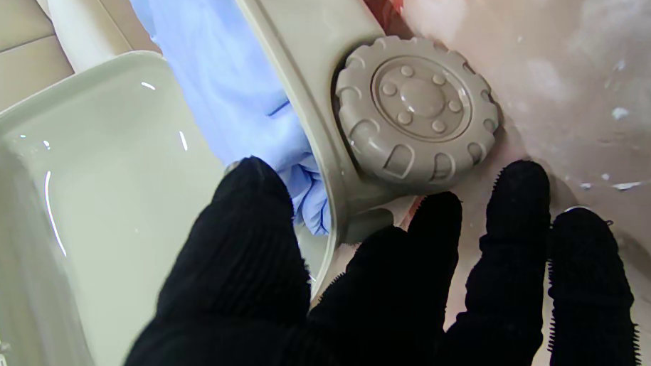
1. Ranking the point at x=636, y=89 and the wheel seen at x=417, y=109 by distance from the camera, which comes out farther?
wheel seen at x=417, y=109
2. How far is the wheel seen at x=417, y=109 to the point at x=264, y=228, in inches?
2.9
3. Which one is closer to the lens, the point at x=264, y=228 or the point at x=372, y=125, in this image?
point at x=264, y=228
